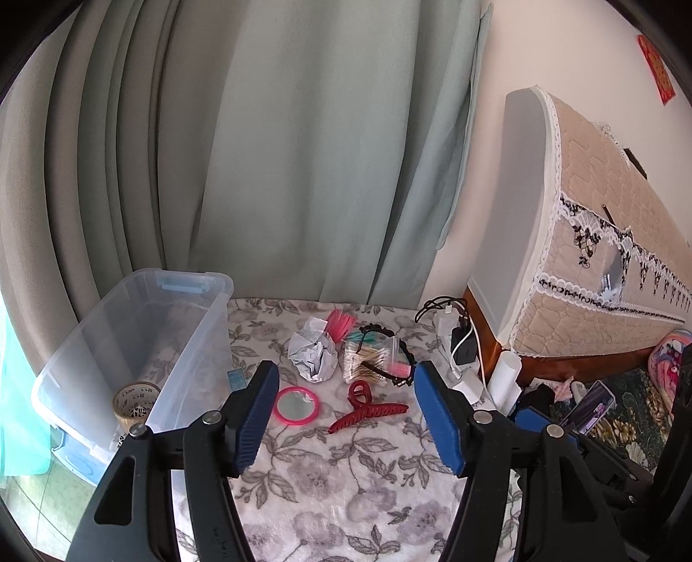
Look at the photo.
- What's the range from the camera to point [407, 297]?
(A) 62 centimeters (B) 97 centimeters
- A
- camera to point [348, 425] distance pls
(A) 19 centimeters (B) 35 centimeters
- B
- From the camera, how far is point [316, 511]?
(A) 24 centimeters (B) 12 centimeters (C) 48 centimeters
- A
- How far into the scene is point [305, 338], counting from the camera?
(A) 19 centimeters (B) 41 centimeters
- B
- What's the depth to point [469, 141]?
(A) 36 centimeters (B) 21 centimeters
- A
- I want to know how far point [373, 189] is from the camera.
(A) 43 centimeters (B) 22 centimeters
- A
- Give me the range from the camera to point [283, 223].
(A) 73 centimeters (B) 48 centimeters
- B
